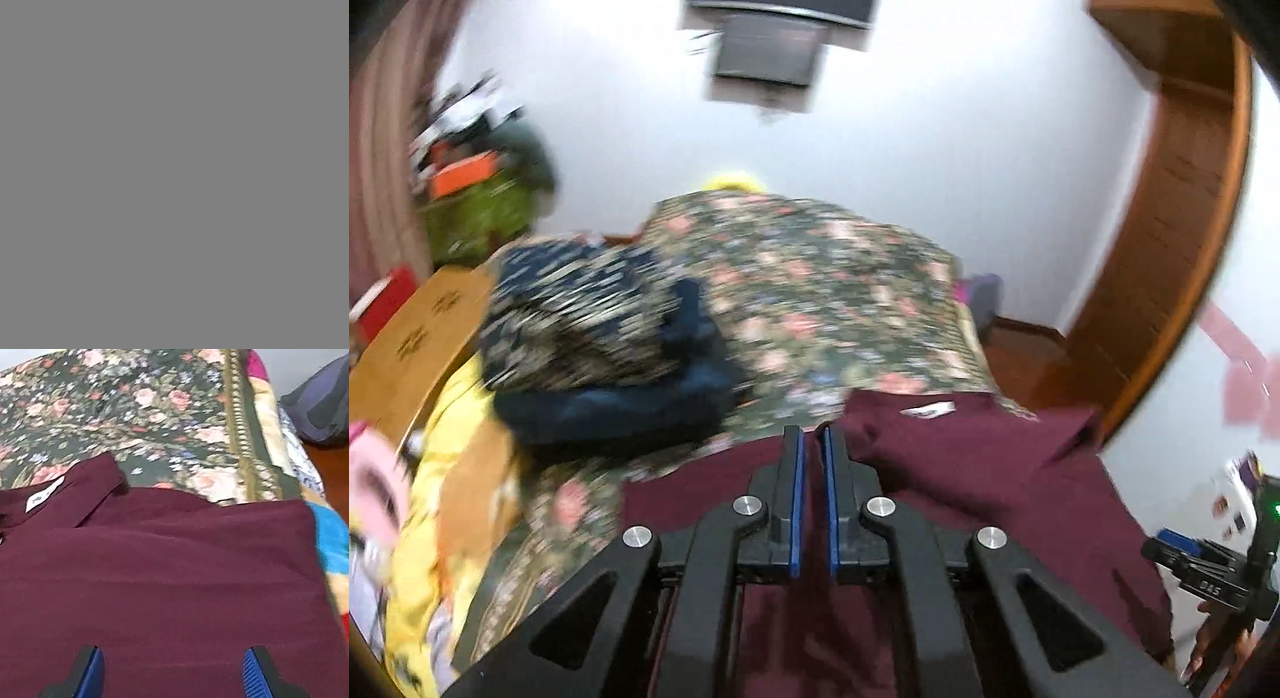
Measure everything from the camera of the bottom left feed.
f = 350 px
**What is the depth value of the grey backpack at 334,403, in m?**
1.247 m

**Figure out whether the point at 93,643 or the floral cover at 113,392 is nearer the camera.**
the point at 93,643

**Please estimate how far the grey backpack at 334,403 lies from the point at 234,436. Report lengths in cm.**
91.5 cm

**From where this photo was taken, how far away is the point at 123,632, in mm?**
197 mm

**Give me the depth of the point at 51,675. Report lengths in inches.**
7.0 in

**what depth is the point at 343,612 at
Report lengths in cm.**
22.1 cm

